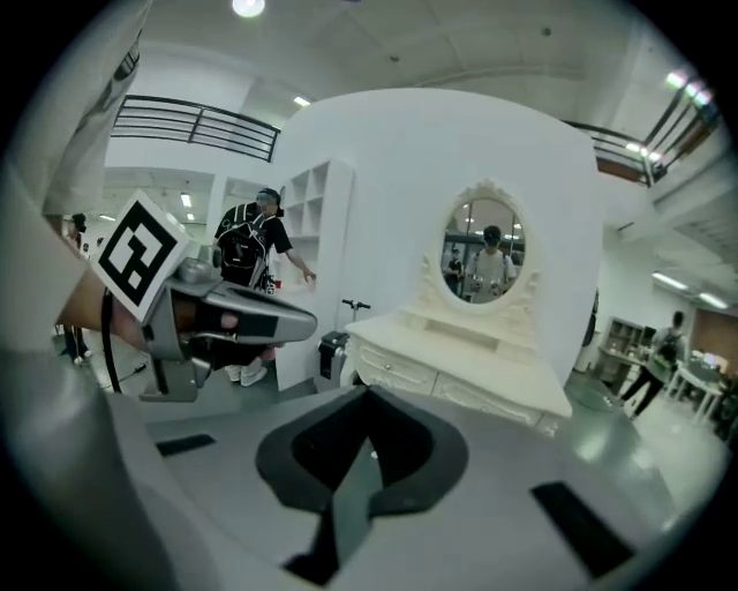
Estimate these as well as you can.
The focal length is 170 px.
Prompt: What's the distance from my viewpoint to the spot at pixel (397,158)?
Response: Somewhere near 1.2 m.

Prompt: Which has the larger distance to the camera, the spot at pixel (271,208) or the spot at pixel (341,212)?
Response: The more distant is the spot at pixel (341,212).

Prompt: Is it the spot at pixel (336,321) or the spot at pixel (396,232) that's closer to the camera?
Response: The spot at pixel (396,232).

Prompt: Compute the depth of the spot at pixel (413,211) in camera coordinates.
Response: Estimated at 1.1 m.

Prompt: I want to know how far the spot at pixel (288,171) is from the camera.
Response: Its depth is about 2.1 m.

